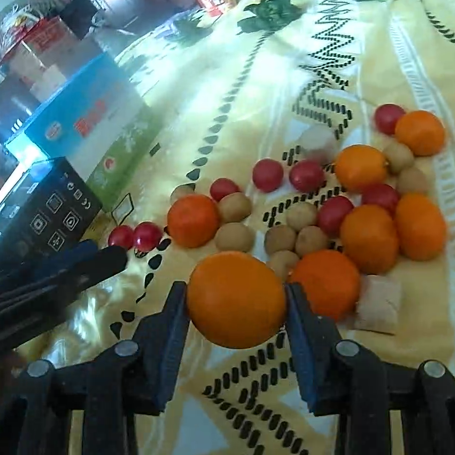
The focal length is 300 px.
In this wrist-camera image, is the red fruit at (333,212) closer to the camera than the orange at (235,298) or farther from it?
Farther.
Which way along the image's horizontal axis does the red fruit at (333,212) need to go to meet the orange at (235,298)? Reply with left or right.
Left.
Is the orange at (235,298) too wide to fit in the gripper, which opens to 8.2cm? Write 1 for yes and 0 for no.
0
